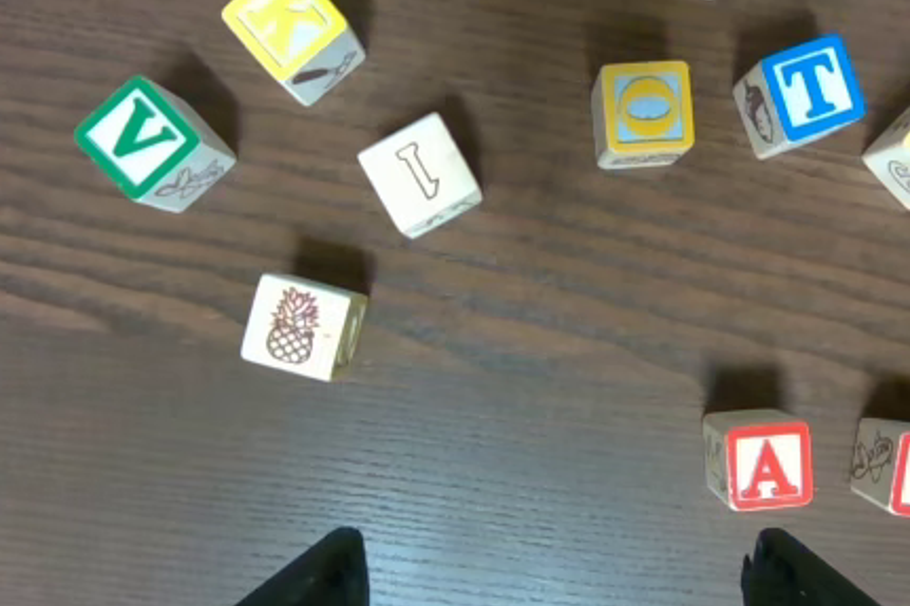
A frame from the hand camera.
For someone behind the camera facing the same way, is the cube seen at (797, 96) on their right-hand side?
Answer:
Yes
Suppose a gust pushed the cube seen at (797, 96) rightward in the camera's view. Would that bring it nearer to the pineapple block seen at (300, 338) side to side?
Answer:
No
